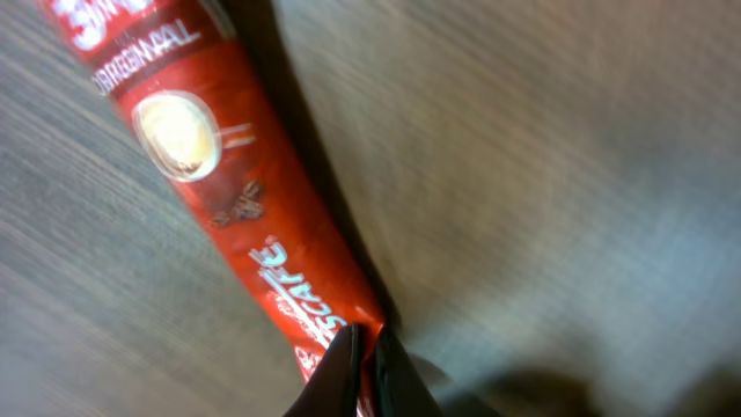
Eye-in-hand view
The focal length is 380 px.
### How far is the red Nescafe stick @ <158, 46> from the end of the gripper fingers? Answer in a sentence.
From the end effector fingertips to the red Nescafe stick @ <158, 46> it is 0.079 meters.

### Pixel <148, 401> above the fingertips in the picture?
No.

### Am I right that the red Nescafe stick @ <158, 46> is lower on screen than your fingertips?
No.

